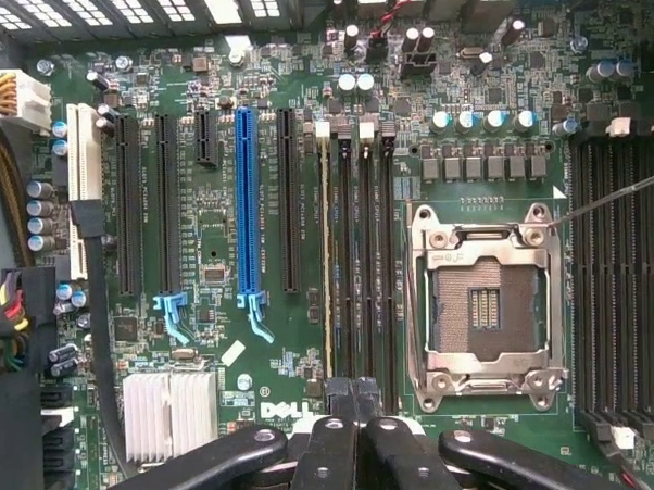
- What distance separates the heatsink near (171, 413) from the camera, in inches? Round it.
- 8 inches
- So how much further back is the processor socket near (487, 305) than the point at (465, 466), then, in inches? Round it.
- 5 inches
- Report the depth value at the point at (386, 213). Answer in inches. Round it.
- 8 inches
